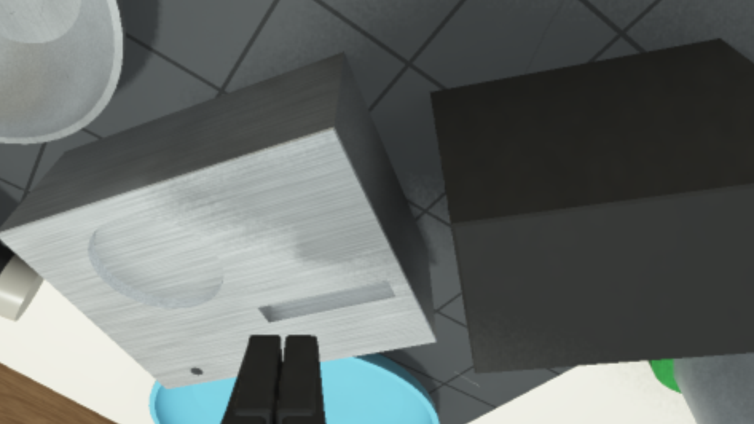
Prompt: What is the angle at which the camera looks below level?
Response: about 48°

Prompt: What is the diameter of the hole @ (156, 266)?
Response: about 5.0 centimeters

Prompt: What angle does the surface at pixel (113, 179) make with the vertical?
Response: about 0°

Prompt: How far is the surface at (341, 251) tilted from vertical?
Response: about 90°

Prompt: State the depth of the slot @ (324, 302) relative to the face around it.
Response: about 0.8 centimeters

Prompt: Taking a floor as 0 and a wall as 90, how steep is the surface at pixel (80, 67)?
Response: about 44°

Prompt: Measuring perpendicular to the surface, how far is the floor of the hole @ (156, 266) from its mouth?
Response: about 0.5 centimeters

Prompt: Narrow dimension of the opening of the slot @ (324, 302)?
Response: about 1.0 centimeters

